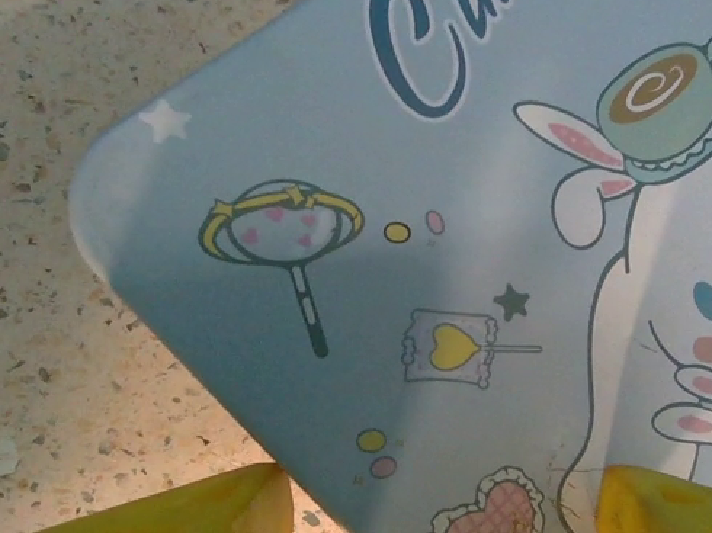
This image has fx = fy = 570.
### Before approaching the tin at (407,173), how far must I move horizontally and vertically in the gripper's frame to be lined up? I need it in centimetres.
left: 0.6 centimetres, then up: 4.9 centimetres

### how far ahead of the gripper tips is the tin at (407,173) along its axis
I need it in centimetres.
1.7 centimetres

